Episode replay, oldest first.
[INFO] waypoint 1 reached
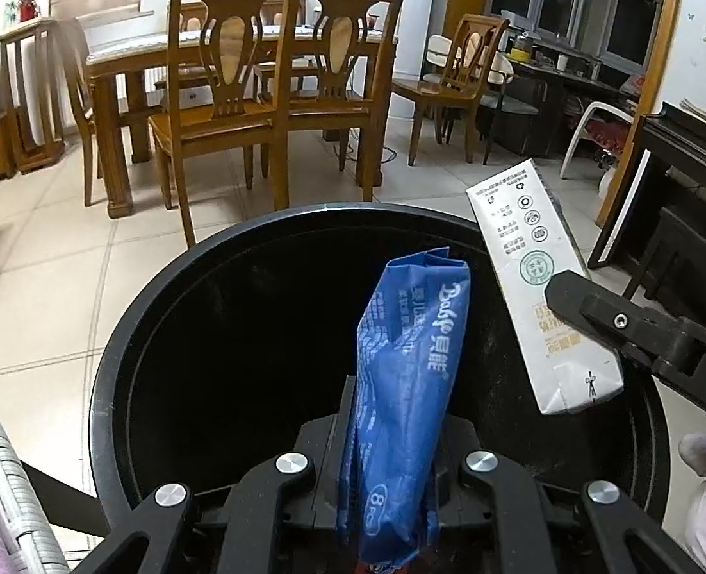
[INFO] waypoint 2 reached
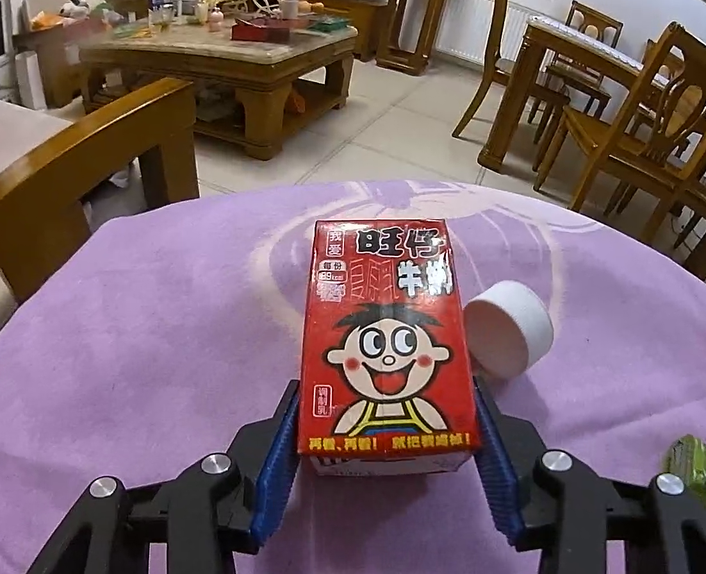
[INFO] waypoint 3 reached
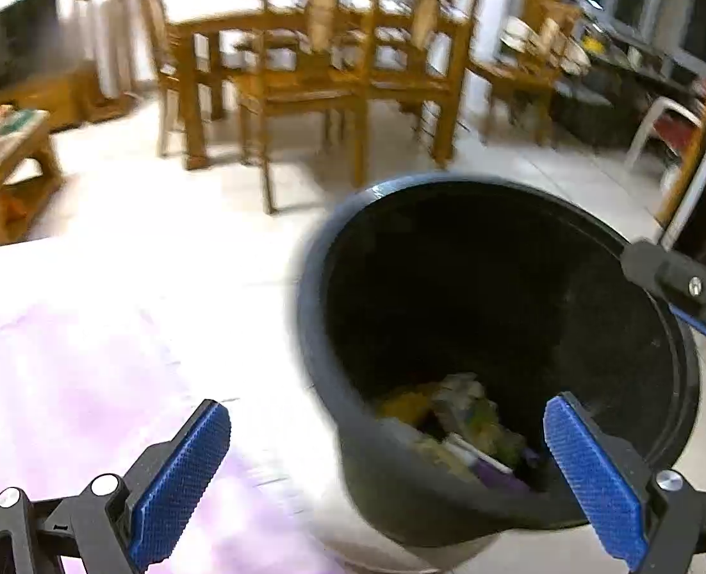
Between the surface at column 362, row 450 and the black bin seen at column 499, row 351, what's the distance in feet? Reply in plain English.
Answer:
My estimate is 1.0 feet.
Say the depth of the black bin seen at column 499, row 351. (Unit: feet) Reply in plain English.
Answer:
Roughly 1.3 feet.
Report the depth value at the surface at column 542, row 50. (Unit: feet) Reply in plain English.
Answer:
Close to 6.8 feet.
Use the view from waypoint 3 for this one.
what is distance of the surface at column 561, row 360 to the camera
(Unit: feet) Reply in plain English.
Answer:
Depth: 1.1 feet.
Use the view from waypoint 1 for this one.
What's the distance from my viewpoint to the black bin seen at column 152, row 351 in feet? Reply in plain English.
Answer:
0.6 feet, roughly.
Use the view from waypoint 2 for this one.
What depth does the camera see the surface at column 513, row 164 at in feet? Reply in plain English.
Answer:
Around 6.2 feet.
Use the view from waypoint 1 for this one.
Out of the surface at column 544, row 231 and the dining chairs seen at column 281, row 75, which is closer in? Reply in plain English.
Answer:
Looks like the surface at column 544, row 231.
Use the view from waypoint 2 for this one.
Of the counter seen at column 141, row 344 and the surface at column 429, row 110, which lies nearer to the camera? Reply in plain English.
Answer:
The counter seen at column 141, row 344, by the look of it.
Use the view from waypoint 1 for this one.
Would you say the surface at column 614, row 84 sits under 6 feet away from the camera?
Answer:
No.
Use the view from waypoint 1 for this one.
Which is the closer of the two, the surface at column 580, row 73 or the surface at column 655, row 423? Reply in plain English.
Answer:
The surface at column 655, row 423 is the nearer one.
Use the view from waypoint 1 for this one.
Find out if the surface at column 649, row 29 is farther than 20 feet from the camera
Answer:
No.
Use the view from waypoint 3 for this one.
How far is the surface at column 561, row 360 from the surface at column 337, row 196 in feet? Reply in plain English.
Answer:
About 4.6 feet, straight-line.
